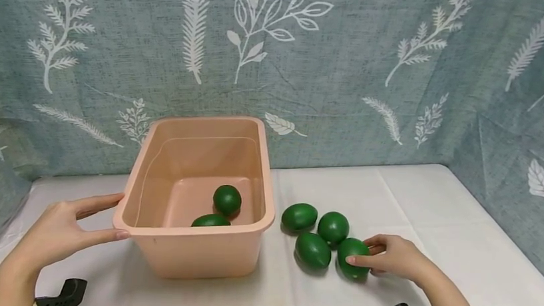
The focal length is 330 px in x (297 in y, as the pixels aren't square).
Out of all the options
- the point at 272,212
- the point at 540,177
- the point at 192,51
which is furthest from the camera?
the point at 540,177

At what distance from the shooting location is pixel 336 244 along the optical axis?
61.5cm

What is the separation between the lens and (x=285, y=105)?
2.204ft

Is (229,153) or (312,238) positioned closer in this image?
(312,238)

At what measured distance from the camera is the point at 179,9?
50.1cm

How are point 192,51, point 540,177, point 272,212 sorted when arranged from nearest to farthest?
point 272,212, point 192,51, point 540,177

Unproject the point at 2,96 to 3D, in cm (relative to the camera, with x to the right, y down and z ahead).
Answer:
(-49.2, -11.4, 56.5)

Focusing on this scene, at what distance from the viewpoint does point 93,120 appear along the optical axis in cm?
61.6

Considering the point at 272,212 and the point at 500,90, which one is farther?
the point at 500,90

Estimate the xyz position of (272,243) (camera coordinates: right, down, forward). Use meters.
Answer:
(-0.001, 0.188, 0.630)

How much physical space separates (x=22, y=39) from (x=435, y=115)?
2.630 feet

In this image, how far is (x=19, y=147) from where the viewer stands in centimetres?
64.8

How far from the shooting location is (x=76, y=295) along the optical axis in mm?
406

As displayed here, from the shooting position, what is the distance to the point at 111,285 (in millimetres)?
544

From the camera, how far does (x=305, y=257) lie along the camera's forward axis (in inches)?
22.96

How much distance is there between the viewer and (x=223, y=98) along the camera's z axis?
2.116 feet

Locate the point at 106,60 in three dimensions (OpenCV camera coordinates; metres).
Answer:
(-0.282, -0.175, 0.536)

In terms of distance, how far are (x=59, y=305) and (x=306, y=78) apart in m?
0.538

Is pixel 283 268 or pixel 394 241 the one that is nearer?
pixel 394 241

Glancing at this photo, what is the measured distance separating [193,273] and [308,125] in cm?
38.8

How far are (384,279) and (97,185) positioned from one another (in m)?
0.623

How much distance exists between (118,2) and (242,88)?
264 millimetres

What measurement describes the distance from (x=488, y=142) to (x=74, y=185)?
2.956 feet
